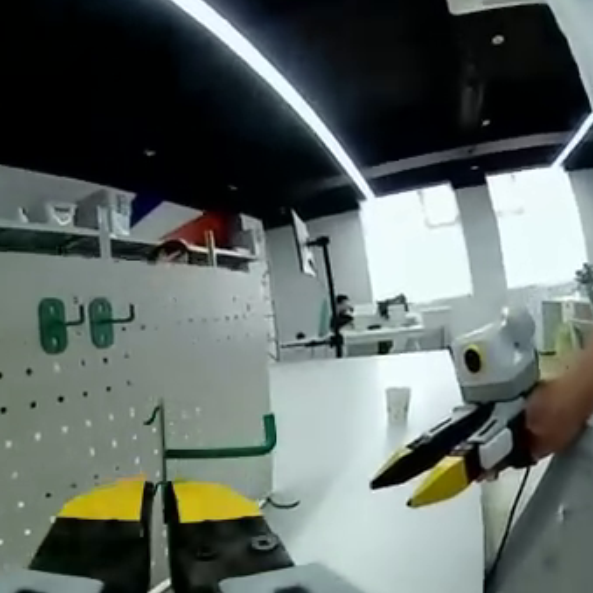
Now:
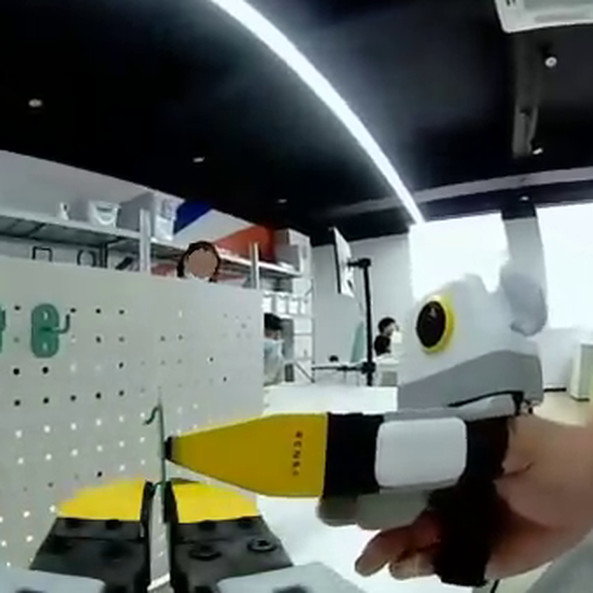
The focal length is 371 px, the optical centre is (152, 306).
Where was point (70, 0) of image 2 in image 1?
[25, 3]
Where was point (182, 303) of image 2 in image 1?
[204, 290]
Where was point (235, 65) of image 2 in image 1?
[188, 60]
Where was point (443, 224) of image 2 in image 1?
[394, 198]
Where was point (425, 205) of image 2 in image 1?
[376, 180]
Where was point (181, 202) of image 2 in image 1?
[133, 196]
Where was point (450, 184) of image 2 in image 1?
[400, 159]
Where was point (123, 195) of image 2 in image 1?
[77, 194]
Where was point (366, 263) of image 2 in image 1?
[325, 241]
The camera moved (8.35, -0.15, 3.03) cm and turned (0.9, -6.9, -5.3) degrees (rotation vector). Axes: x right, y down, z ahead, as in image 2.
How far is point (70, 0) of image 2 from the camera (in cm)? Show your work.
Same point in image 1: (25, 3)
Lens distortion: too large to triangulate
Depth by eye ≈ 147.6 cm
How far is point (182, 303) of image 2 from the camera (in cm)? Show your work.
Same point in image 1: (204, 290)
Lens distortion: small
Corrected for the turn = (204, 290) rotated by (-0.9, 6.9, 5.3) degrees = (251, 303)
Disparity in x = 251 - 182 = 69 px
Pixels from centre = 251 - 152 = 99 px
Depth = (focal length · move right - pixels from centre · move ahead) / disparity = (371 · 8.35 - 99 · 3.03) / 69 = (3097.85 - 299.97) / 69 = 2797.88 / 69 = 40.5 cm
